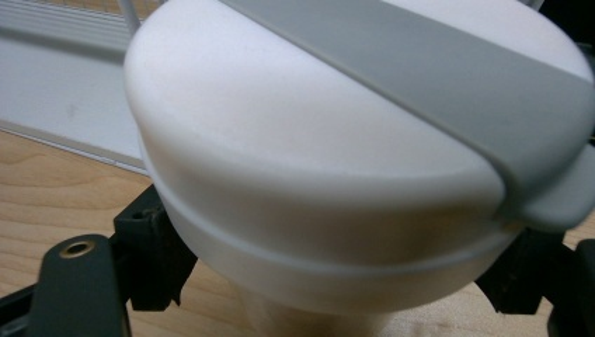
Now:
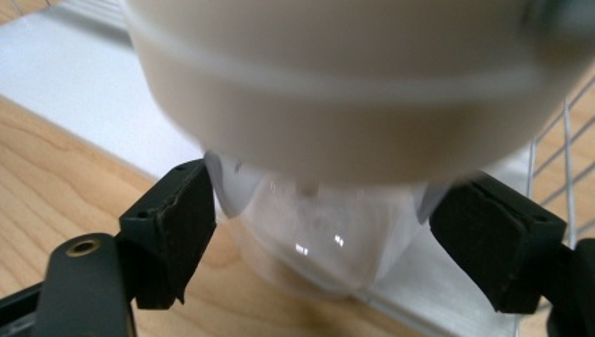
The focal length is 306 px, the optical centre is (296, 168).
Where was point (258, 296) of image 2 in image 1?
[39, 175]
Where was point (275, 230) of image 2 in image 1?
[51, 129]
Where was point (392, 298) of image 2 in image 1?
[120, 151]
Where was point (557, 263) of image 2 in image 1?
on the gripper
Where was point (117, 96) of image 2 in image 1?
out of view
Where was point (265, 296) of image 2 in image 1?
[45, 174]
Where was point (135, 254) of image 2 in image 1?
on the gripper
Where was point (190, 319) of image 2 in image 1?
out of view
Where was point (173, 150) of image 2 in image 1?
out of view
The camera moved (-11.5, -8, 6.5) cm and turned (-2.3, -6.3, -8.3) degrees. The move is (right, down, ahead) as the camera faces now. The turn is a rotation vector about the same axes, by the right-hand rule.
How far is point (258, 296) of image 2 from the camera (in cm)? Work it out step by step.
Same point in image 1: (39, 175)
Lens distortion: small
Without the rotation = (39, 175) rotated by (2.3, 6.3, 8.3) degrees = (94, 131)
Disparity in y = 131 - 296 = -165 px
Pixels from centre = 131 - 168 = -37 px
Depth = (focal length × move down - pixels from centre × move ahead) / disparity = (306 × (-8) - (-37) × 6.5) / (-165) = (-2448 - (-240.5)) / (-165) = -2207.5 / (-165) = 13.4 cm
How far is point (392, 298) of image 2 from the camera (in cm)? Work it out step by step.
Same point in image 1: (120, 151)
Lens distortion: small
Without the rotation = (120, 151) rotated by (2.3, 6.3, 8.3) degrees = (166, 118)
Disparity in x = 166 - 392 = -226 px
Pixels from centre = 166 - 296 = -130 px
Depth = (focal length × move right - pixels from centre × move ahead) / disparity = (306 × (-11.5) - (-130) × 6.5) / (-226) = (-3519 - (-845)) / (-226) = -2674 / (-226) = 11.8 cm
